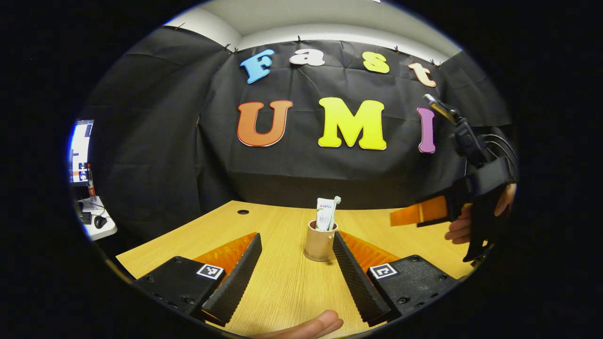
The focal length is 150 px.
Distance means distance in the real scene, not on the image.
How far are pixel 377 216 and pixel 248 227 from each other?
0.57m

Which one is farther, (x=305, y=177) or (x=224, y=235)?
(x=305, y=177)

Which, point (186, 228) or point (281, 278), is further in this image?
point (186, 228)

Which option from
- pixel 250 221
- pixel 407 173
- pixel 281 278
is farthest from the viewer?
pixel 407 173

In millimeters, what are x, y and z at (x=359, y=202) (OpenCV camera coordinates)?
(316, 176, 728)

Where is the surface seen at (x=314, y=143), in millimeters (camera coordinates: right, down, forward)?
(77, -164, 721)

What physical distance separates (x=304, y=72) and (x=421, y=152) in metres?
0.85

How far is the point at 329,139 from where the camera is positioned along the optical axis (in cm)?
71.1

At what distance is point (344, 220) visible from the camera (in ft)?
1.99

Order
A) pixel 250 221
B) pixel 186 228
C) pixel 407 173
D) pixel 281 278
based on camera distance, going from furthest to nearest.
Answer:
pixel 407 173 > pixel 250 221 > pixel 186 228 > pixel 281 278

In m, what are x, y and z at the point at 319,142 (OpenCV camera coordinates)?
(0.100, -0.170, 0.718)

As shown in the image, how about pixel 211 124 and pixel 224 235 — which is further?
pixel 211 124

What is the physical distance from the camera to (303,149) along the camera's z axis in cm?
72.4

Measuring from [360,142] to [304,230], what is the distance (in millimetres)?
535

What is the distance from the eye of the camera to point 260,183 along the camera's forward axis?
2.454 feet

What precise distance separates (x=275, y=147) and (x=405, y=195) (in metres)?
0.77

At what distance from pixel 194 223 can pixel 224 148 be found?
1.506ft

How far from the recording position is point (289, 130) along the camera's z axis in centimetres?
72.6

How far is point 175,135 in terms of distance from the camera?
1.792 ft

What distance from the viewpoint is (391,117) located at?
2.179ft

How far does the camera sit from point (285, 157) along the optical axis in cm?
72.8

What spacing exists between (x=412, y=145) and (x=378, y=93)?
384 mm

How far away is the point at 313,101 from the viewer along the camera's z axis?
2.322 feet
